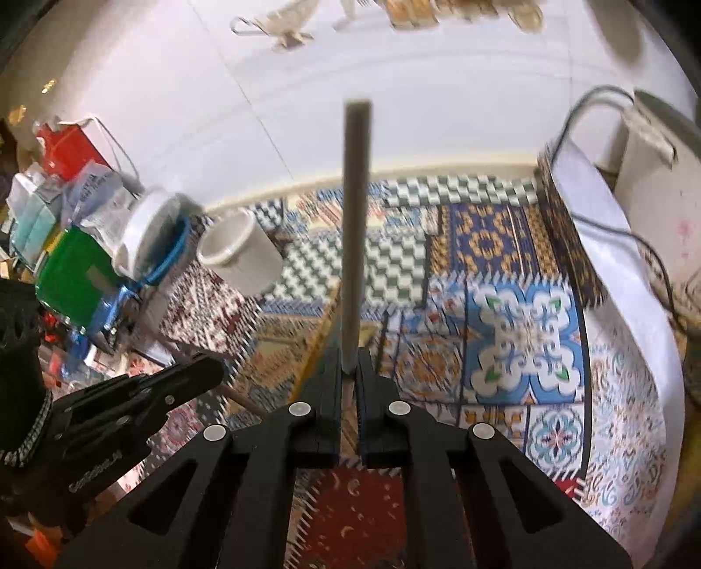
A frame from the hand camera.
the spot at 338,470 camera distance: 8.3 inches
farther from lens, the spot at 460,159 or the spot at 135,167: the spot at 135,167
further back: the spot at 561,315 or the spot at 461,151: the spot at 461,151
